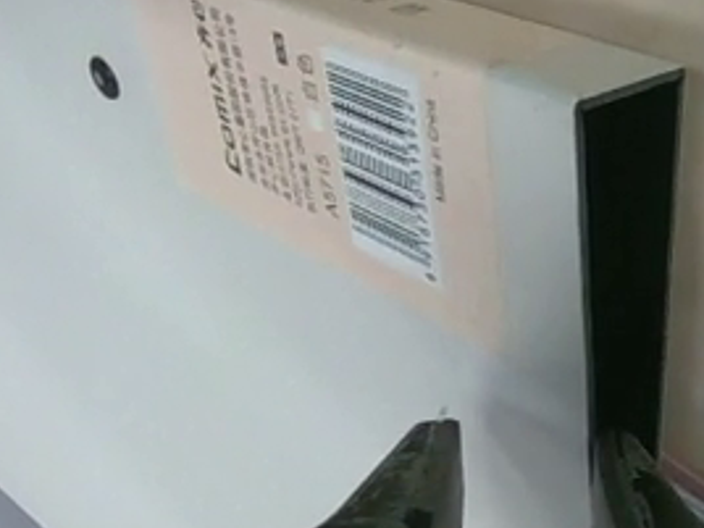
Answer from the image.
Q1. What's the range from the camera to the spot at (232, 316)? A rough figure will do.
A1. 22 centimeters

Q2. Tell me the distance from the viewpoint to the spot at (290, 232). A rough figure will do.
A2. 19 centimeters

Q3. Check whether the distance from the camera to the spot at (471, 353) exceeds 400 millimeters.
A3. Nope

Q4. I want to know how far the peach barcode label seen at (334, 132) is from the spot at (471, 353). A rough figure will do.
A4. 4 centimeters

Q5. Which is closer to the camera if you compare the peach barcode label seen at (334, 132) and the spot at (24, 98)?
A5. The peach barcode label seen at (334, 132)

